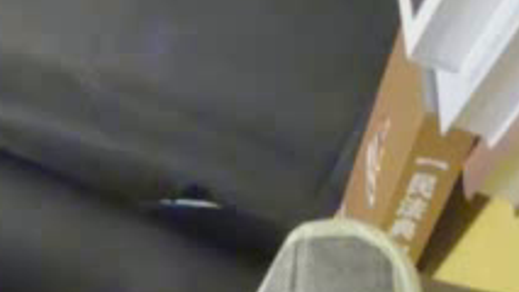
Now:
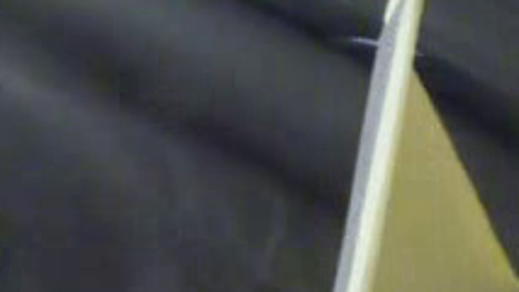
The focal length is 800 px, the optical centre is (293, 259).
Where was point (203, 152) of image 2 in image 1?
out of view
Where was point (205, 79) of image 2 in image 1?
[17, 251]
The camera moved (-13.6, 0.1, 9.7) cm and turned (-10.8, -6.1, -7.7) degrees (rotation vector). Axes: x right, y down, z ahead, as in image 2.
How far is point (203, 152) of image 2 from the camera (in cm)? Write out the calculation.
Match in image 1: out of view, so can't triangulate
Estimated depth ≈ 91.5 cm
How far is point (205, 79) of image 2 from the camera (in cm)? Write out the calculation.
Match in image 1: (17, 251)
Lens distortion: too large to triangulate
Estimated depth ≈ 94.7 cm
